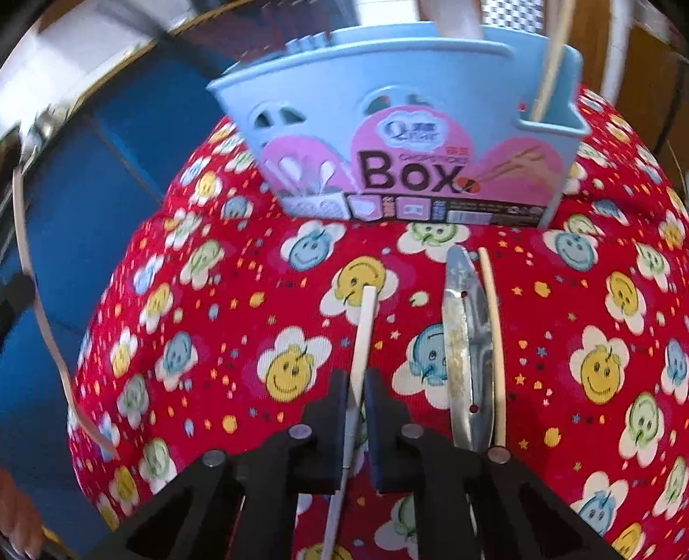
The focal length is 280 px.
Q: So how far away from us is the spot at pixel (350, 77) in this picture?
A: 96 mm
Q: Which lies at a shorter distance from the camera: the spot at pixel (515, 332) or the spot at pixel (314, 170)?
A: The spot at pixel (515, 332)
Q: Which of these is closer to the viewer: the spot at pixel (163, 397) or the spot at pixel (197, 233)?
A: The spot at pixel (163, 397)
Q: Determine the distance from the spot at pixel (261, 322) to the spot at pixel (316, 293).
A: 36 mm
